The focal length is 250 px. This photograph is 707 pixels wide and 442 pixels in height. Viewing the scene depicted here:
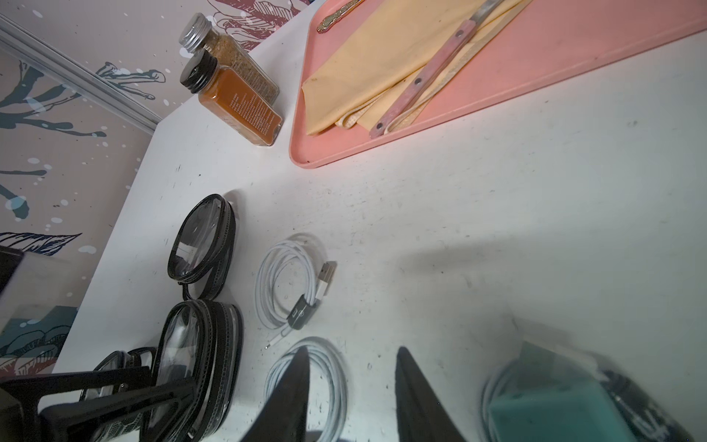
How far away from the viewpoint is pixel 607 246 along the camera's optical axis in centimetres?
12.4

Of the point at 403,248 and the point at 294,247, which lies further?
the point at 294,247

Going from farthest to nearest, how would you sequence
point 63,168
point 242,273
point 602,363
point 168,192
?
point 63,168
point 168,192
point 242,273
point 602,363

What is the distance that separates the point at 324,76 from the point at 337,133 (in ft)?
0.256

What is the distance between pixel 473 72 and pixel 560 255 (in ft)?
0.472

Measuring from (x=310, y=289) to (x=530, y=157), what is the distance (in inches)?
7.10

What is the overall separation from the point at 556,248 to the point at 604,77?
0.350 ft

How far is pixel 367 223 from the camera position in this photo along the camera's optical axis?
20.4 cm

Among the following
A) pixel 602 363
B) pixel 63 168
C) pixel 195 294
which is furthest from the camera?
pixel 63 168

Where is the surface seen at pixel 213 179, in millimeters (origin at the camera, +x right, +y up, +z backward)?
(-212, 55, -381)

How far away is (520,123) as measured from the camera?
0.552 ft

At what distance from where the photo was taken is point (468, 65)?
0.663 feet

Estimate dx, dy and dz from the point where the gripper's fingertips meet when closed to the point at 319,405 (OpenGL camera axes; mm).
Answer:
(-23, -70, -77)

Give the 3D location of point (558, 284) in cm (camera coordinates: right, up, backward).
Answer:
(10.8, -3.2, -12.9)

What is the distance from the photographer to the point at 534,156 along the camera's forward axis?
0.156 meters

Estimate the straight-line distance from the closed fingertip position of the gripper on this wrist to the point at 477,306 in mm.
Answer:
88

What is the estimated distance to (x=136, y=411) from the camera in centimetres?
14.5

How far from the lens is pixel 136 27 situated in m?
0.503

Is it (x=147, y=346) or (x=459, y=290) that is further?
(x=147, y=346)

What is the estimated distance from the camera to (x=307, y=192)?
256mm

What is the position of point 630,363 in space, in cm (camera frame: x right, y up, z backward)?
(12.1, -5.9, -10.7)

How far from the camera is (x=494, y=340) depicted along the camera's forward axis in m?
0.134

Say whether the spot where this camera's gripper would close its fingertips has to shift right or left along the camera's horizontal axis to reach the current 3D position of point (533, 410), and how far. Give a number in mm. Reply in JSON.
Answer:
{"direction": "right", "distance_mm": 68}

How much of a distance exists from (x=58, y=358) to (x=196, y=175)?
40.5cm

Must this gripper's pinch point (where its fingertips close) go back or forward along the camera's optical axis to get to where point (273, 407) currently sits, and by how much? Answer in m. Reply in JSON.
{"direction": "back", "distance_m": 0.029}

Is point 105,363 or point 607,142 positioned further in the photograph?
point 105,363

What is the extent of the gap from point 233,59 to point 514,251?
357 mm
